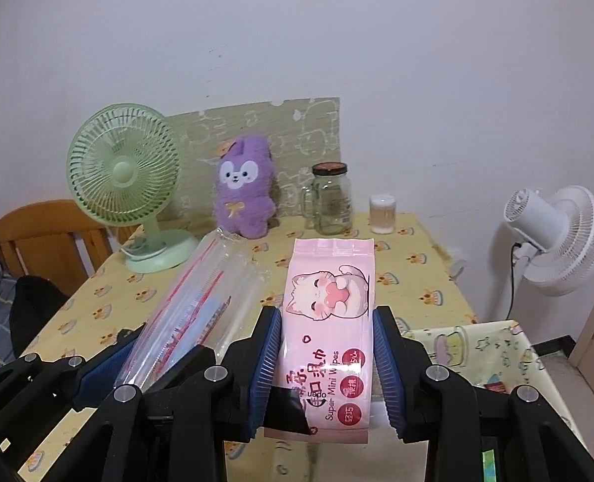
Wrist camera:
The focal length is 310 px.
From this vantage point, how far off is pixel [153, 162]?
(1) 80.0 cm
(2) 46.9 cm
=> 2
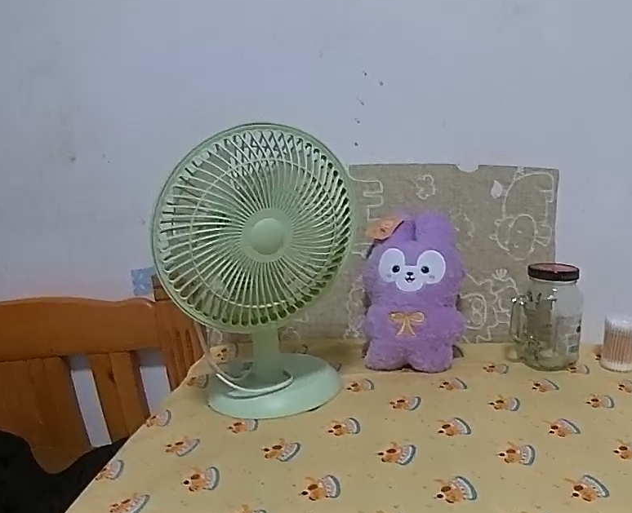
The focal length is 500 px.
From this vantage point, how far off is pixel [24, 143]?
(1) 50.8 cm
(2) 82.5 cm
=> 2
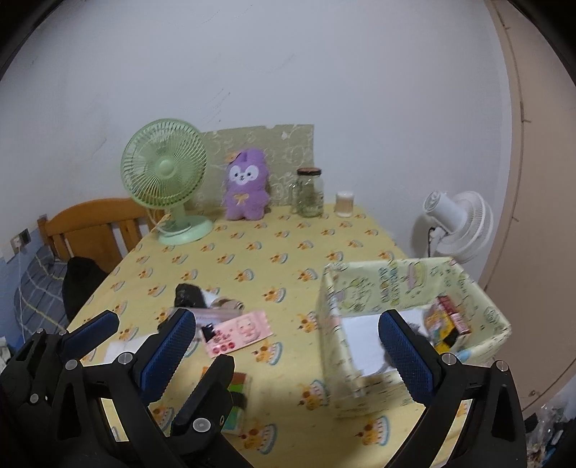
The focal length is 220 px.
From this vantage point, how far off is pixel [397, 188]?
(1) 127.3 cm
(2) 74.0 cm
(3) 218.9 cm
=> 2
